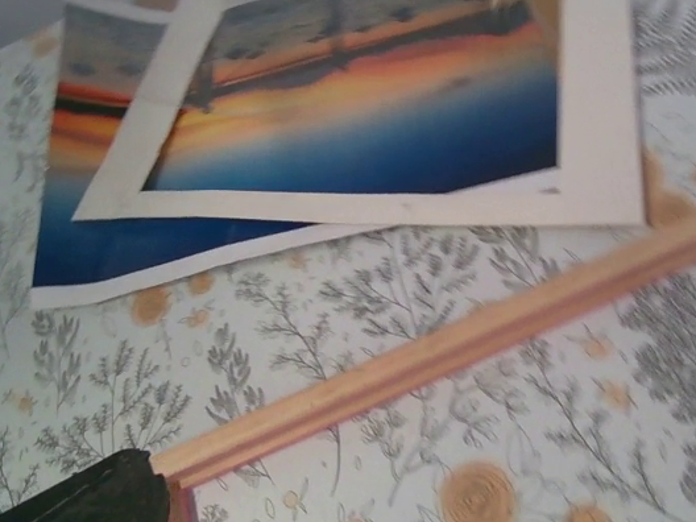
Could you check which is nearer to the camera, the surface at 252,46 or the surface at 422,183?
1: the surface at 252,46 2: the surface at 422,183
2
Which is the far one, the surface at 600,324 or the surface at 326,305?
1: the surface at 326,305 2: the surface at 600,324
1
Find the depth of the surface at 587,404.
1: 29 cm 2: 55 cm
1
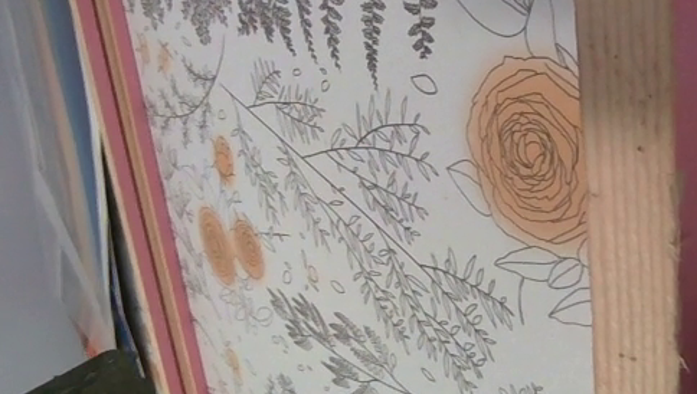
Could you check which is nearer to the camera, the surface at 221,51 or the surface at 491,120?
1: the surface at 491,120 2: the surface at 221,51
1
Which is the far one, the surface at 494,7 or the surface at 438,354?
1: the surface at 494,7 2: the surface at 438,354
2
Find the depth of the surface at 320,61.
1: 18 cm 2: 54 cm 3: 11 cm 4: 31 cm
1
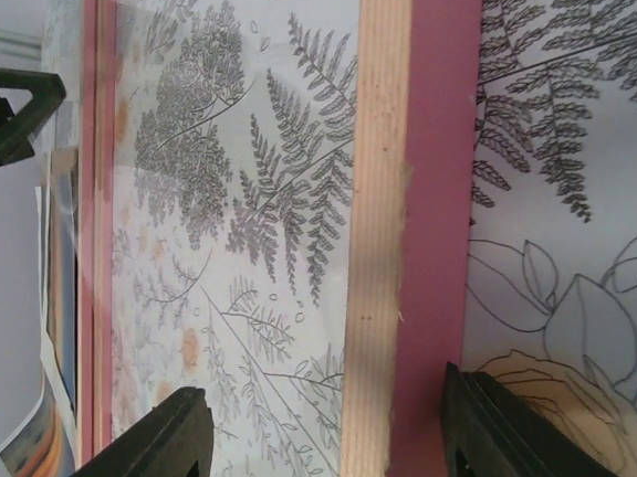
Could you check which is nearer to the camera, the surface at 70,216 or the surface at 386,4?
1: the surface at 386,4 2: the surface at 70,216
1
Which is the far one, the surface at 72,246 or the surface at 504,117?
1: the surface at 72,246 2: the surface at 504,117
1
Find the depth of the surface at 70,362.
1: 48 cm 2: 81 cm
1
